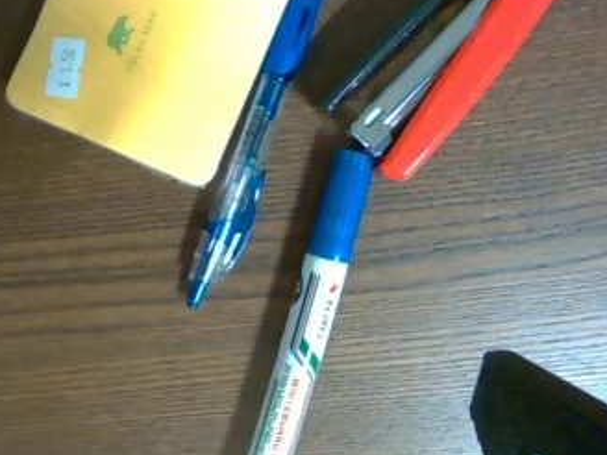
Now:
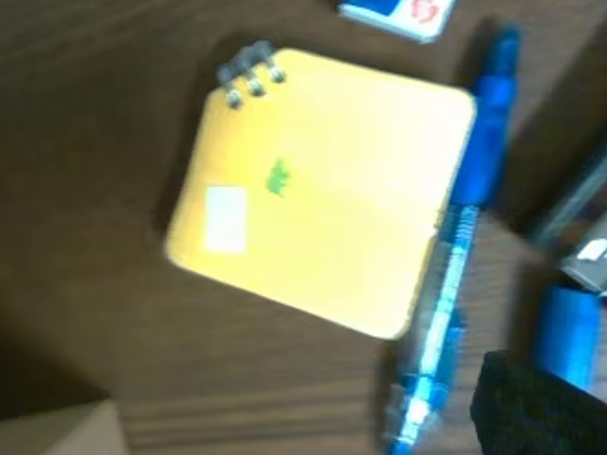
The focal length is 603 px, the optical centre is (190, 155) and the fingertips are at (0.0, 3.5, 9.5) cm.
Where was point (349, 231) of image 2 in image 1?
[176, 88]
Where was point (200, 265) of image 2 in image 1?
[37, 109]
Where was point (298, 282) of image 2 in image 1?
[126, 131]
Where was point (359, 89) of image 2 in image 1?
out of view
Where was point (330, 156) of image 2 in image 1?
[167, 18]
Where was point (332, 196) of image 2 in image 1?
[164, 55]
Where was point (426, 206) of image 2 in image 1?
[244, 69]
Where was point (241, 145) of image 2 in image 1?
[88, 0]
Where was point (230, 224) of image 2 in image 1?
[70, 73]
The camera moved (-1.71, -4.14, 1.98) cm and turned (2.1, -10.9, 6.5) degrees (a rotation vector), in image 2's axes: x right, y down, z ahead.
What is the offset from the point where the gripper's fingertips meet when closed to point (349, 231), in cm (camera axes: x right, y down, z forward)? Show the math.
In image 1: (176, 88)
Lens distortion: small
Corrected for the turn = (176, 88) rotated by (-2.1, 10.9, -6.5) degrees = (285, 105)
Shift in y = 105 - 231 = -126 px
Pixels from centre = 105 - 155 = -50 px
Depth = (focal length * move down - pixels from centre * move ahead) / shift = (603 * (-4.14) - (-50) * 1.98) / (-126) = (-2496.42 - (-99)) / (-126) = -2397.42 / (-126) = 19.0 cm
Right of the camera = (x - centre x) * depth / focal length = (349 - 190) * 19.0 / 603 = 5.0 cm
Down from the camera = (y - centre y) * depth / focal length = (231 - 155) * 19.0 / 603 = 2.4 cm
From the fingertips = (right, down, depth) - fingertips = (5.0, 2.4, 19.0) - (0.0, 3.5, 9.5) = (5.0, -1.1, 9.5) cm
Is that point where the fingertips would close? no
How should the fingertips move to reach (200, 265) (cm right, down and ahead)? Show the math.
In image 1: (37, 109)
Lens distortion: small
Corrected for the turn = (37, 109) rotated by (-2.1, 10.9, -6.5) degrees = (152, 143)
Shift in y = 143 - 265 = -122 px
Pixels from centre = 143 - 155 = -12 px
Depth = (focal length * move down - pixels from centre * move ahead) / shift = (603 * (-4.14) - (-12) * 1.98) / (-122) = (-2496.42 - (-23.76)) / (-122) = -2472.66 / (-122) = 20.3 cm
Right of the camera = (x - centre x) * depth / focal length = (200 - 190) * 20.3 / 603 = 0.3 cm
Down from the camera = (y - centre y) * depth / focal length = (265 - 155) * 20.3 / 603 = 3.7 cm
From the fingertips = (right, down, depth) - fingertips = (0.3, 3.7, 20.3) - (0.0, 3.5, 9.5) = (0.3, 0.2, 10.8) cm
Is that point where the fingertips would close? no
